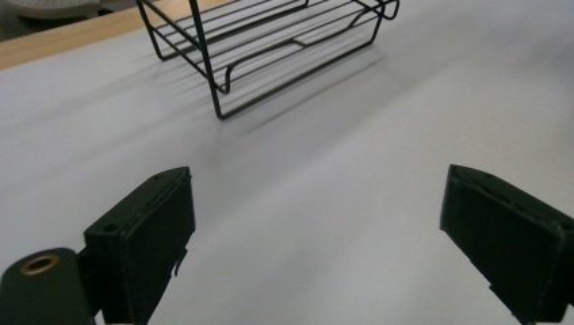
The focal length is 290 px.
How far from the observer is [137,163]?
210 mm

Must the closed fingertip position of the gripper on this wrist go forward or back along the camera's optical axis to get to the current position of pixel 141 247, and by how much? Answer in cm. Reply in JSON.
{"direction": "back", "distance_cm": 4.8}

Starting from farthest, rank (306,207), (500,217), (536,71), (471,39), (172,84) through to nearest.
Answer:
(471,39), (536,71), (172,84), (306,207), (500,217)

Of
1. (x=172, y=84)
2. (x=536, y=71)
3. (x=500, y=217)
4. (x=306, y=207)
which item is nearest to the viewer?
(x=500, y=217)

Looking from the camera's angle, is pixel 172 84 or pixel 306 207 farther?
pixel 172 84

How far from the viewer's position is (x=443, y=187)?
209 mm

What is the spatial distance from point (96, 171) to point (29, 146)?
61 millimetres

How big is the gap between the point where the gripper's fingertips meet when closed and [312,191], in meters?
0.089

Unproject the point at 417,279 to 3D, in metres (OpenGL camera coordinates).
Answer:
(0.075, -0.068, -0.169)

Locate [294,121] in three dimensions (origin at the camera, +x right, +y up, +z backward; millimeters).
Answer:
(6, 34, -243)

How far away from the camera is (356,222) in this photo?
7.44 inches

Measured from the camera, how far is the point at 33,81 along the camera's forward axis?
0.259 m

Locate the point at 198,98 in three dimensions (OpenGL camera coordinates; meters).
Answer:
(-0.077, 0.056, -0.254)

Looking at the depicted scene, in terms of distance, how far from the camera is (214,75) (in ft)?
0.905

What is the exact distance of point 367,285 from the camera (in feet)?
0.544

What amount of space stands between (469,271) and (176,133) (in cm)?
22.0

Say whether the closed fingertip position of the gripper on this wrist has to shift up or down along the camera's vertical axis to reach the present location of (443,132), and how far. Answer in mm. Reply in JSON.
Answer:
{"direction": "up", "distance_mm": 33}

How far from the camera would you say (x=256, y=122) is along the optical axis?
9.42 inches

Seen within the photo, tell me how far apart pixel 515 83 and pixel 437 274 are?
0.231 metres

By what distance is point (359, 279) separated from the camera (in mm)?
168

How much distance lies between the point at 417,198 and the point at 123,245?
0.189 meters

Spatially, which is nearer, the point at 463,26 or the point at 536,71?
the point at 536,71

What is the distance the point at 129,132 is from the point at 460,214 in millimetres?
228

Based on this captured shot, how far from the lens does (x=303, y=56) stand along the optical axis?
0.301m

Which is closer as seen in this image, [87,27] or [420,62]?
[420,62]

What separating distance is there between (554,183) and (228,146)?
0.798 ft

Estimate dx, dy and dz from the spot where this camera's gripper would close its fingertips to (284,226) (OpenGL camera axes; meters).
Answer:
(-0.011, -0.033, -0.072)
